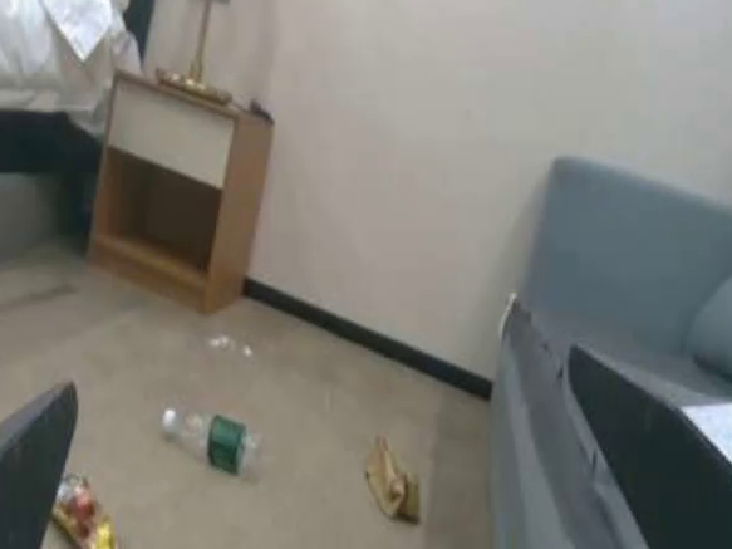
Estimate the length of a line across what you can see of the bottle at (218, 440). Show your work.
Physical span ≈ 17.4 cm
Edges: (163, 413), (255, 459)
Span in the image = √((255 - 163)² + (459 - 413)²) = 103 px
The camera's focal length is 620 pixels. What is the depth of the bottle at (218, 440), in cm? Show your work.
Distance = focal length × physical span / span in the image = 620 × 17.4 / 103 = 104.7 cm
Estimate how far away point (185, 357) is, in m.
1.470
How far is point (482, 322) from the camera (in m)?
1.861
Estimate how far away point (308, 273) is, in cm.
200.2
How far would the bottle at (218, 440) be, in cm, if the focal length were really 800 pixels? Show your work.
Distance = focal length × physical span / span in the image = 800 × 17.4 / 103 = 135.1 cm
